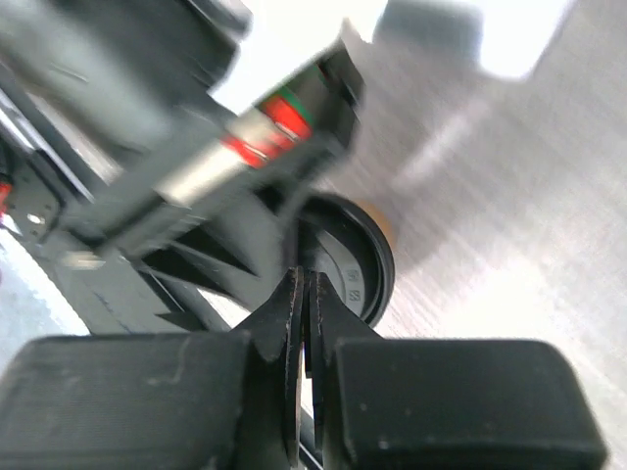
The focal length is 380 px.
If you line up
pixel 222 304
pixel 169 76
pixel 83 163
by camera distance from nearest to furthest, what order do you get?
pixel 169 76
pixel 222 304
pixel 83 163

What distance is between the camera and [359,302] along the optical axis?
18.6 cm

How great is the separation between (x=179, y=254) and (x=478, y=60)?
0.215 meters

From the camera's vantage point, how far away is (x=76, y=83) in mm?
97

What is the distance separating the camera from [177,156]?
0.098m

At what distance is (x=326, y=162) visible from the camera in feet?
0.348

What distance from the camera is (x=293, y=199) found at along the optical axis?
122 mm

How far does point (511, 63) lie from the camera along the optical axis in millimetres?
235

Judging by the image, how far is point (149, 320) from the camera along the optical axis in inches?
14.96

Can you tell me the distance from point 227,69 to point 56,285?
42.3 cm

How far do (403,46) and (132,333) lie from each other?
1.185 feet

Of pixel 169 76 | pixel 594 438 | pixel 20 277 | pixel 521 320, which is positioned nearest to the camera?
pixel 594 438

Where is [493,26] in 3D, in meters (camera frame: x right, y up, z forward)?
(0.110, 0.129, 0.235)

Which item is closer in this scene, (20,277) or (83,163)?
(83,163)

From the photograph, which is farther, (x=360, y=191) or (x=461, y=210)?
(x=360, y=191)

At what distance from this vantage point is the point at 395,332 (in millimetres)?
294

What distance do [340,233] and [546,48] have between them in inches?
6.85

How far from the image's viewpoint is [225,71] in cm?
10.3

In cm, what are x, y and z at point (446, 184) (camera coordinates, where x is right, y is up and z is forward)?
(9.0, 3.4, 26.2)

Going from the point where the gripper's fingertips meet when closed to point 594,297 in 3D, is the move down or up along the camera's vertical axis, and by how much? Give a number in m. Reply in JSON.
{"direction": "down", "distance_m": 0.022}

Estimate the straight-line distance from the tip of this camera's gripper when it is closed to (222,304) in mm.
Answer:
220

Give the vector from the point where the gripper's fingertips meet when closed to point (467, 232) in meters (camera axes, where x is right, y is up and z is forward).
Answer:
(0.108, 0.019, 0.113)

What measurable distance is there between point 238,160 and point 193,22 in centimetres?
4.1

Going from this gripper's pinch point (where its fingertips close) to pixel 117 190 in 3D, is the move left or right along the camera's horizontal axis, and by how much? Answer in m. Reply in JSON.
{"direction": "left", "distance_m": 0.054}

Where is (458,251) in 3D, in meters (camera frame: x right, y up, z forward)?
(0.100, -0.012, 0.267)

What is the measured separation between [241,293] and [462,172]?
0.169 metres

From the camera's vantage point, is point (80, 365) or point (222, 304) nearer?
point (80, 365)
